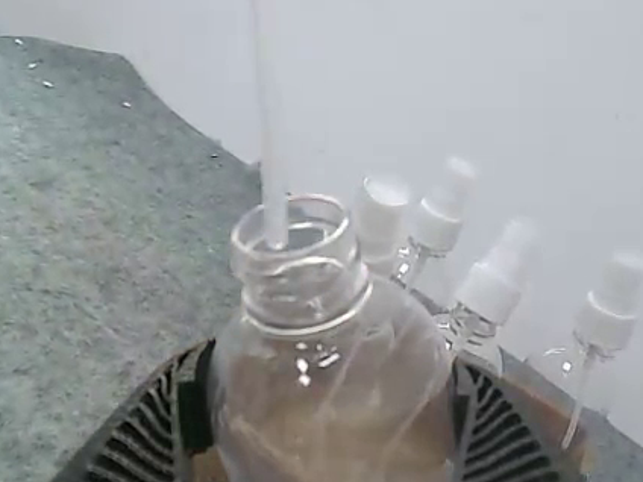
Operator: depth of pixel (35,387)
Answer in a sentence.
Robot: Pixel (35,387) is at a depth of 336mm.
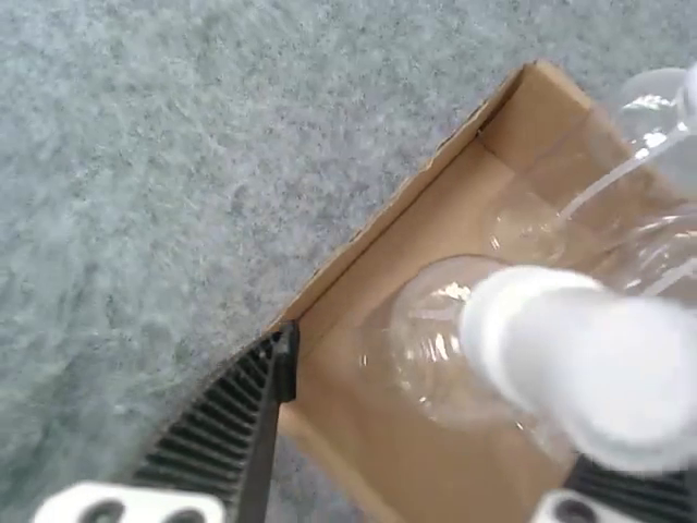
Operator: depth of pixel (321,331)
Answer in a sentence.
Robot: Pixel (321,331) is at a depth of 245mm.
